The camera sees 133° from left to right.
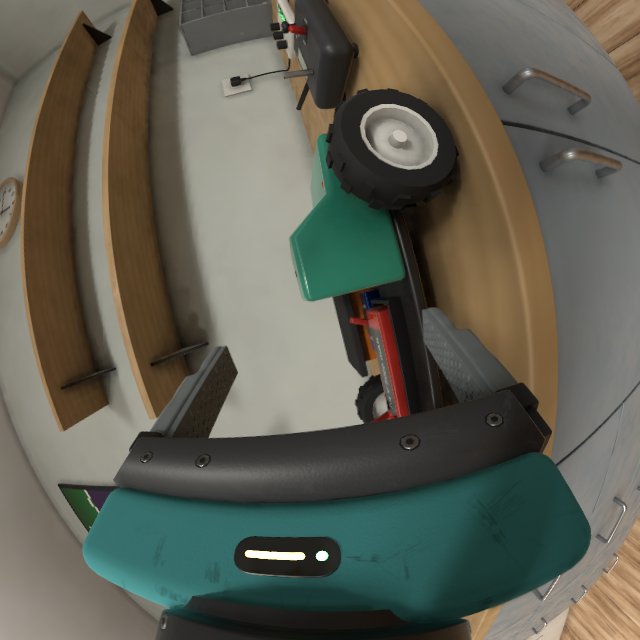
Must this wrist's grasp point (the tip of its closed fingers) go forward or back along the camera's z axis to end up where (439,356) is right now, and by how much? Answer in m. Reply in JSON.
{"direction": "back", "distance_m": 0.030}

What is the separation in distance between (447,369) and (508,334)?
0.304 ft

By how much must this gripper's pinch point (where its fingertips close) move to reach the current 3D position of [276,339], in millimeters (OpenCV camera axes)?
(-110, 35, 524)

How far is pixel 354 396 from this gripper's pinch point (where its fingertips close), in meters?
0.59

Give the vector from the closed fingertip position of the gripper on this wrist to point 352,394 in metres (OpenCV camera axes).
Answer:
(0.083, 0.182, 0.551)

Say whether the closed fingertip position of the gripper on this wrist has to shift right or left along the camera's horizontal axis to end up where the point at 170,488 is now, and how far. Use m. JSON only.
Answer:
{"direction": "left", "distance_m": 0.039}

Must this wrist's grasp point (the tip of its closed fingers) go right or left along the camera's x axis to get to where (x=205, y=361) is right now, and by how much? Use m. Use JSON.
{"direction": "left", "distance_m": 0.064}

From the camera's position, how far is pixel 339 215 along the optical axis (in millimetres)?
210

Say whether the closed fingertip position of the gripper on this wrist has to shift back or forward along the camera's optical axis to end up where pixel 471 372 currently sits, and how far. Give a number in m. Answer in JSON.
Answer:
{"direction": "back", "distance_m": 0.065}

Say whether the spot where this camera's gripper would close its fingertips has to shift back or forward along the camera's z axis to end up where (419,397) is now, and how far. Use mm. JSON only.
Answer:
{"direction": "forward", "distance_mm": 108}

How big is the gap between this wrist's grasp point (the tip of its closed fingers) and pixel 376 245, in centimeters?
10.5

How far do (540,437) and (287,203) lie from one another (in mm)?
702

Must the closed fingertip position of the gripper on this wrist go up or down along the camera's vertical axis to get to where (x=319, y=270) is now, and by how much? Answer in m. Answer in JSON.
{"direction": "up", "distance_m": 0.052}

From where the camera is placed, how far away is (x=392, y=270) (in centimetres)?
21.6

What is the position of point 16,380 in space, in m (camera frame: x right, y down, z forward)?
(-1.210, 0.241, 0.598)

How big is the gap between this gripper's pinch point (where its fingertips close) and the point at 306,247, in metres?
0.09

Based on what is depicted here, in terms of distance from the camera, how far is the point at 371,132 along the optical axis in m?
0.16

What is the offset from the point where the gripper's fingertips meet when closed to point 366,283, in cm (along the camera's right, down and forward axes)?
(3.4, -4.2, 6.4)

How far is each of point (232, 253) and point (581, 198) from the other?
0.68 m

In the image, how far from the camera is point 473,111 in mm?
127
